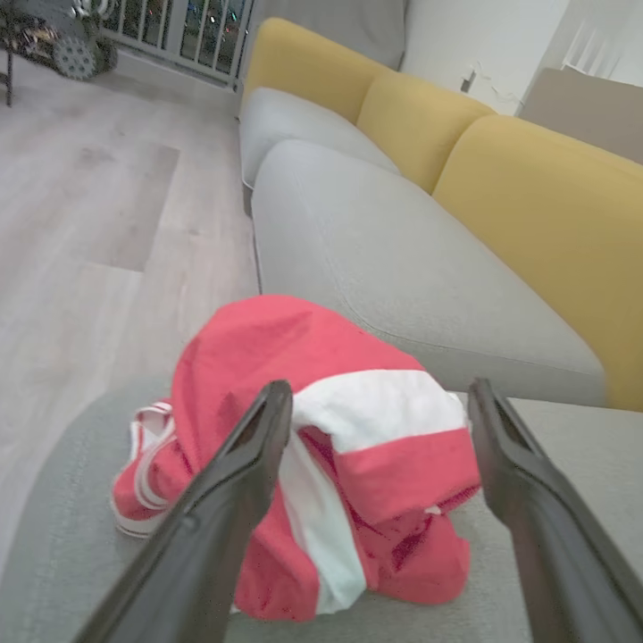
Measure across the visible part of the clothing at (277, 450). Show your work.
Physical span: about 20.3 cm
Opposite edges: (172, 379), (466, 580)
Apparent span = sqrt((466 - 172)^2 + (580 - 379)^2) = 356 px
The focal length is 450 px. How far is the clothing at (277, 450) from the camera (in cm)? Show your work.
Distance from the camera = focal length * physical span / apparent span = 450 * 20.3 / 356 = 25.7 cm
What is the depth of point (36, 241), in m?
1.070
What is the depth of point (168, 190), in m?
1.630
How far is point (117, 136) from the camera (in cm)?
190.5
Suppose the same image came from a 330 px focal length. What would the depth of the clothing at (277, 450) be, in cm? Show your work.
Distance from the camera = focal length * physical span / apparent span = 330 * 20.3 / 356 = 18.8 cm
